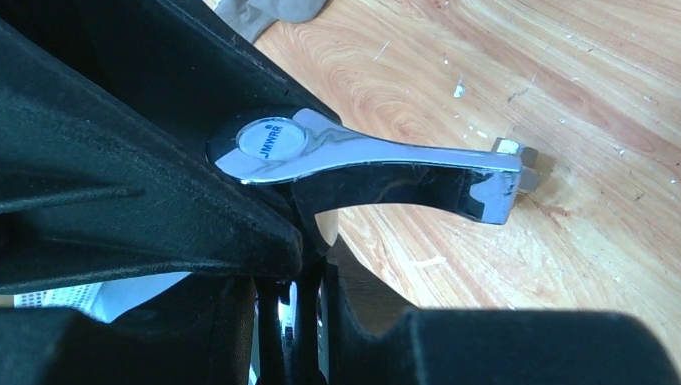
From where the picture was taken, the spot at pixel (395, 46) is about 388 millimetres away.
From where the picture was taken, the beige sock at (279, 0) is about 490 millimetres away.
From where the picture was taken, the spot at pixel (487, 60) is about 329 millimetres away.
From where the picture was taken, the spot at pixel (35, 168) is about 78 millimetres away.
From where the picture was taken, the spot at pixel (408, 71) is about 377 millimetres away.
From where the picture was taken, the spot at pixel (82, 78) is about 74 millimetres away.
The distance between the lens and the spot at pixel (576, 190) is 281 millimetres.
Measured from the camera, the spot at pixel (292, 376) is 117 millimetres away.
